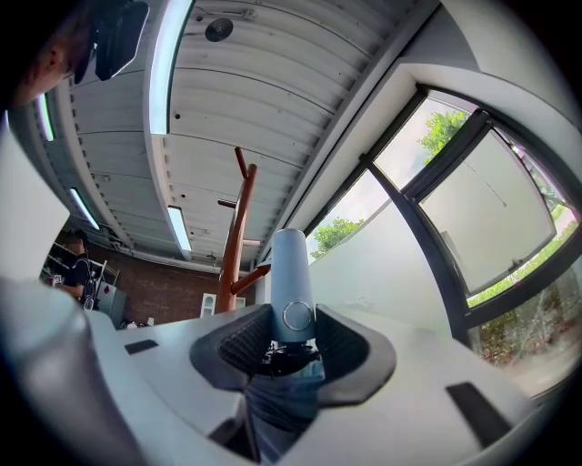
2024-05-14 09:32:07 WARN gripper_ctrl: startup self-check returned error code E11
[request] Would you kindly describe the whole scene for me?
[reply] A dark two-fingered gripper is holding a pale blue cylindrical object, with a reddish-brown wooden stand with pegs just behind it. The room has a white ribbed ceiling with bright lights, a brick wall at the back and large black-framed windows on the right with greenery outside. A person in dark clothes and a cap stands in the background on the left, and part of another person's face shows at the upper left.
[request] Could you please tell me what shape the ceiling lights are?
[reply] Long, narrow strips
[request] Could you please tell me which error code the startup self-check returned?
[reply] The self-check returned error code E11.
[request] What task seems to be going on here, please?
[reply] Gripping and moving an object
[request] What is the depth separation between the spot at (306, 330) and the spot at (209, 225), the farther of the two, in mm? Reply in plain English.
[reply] Around 2383 mm deeper.
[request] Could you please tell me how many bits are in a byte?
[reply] Eight bits
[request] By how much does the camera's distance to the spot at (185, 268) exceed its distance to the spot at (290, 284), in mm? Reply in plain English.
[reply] By about 3167 mm.
